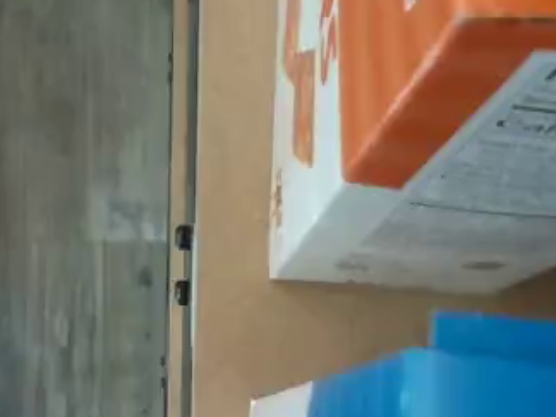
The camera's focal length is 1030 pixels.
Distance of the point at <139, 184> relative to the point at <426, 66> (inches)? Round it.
37 inches.
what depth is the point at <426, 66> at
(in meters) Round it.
0.14 meters.
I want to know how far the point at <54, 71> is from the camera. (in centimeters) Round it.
108 centimeters.
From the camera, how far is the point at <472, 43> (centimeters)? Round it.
13 centimeters.
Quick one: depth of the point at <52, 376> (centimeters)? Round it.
101 centimeters.
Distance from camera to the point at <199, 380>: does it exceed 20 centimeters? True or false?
True.
